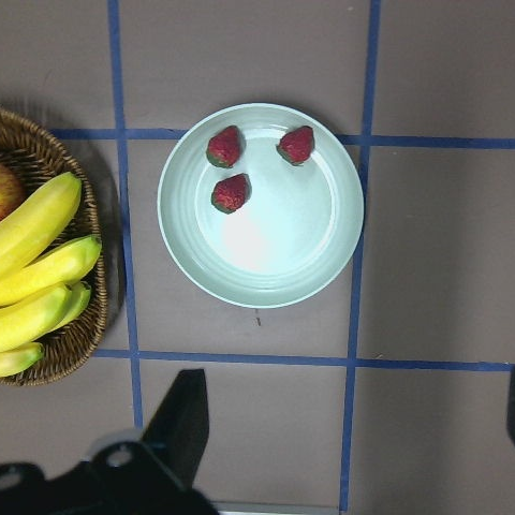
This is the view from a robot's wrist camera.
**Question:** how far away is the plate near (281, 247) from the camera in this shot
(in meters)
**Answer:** 0.500

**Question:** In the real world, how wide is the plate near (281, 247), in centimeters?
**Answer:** 19.5

